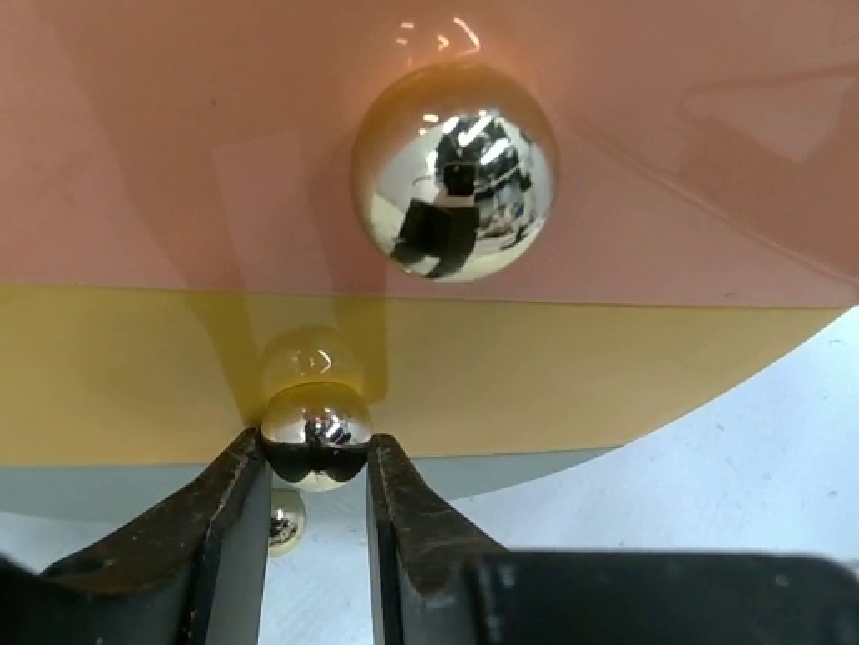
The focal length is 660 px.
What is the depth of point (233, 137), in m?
0.099
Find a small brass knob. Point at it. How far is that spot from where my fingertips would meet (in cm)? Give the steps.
Where the fingertips would meet: at (320, 448), depth: about 14.9 cm
Small brass knob: at (453, 155), depth: about 8.8 cm
Forward = object depth - fingertip depth = 8.8 - 14.9 = -6.1 cm
Right of the fingertips: about 2.0 cm
Down from the fingertips: about -4.6 cm
Distance = sqrt(forward^2 + right^2 + down^2) = sqrt((-6.1)^2 + 2.0^2 + (-4.6)^2) = 7.9 cm
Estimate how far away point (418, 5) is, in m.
0.088
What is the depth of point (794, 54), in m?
0.099
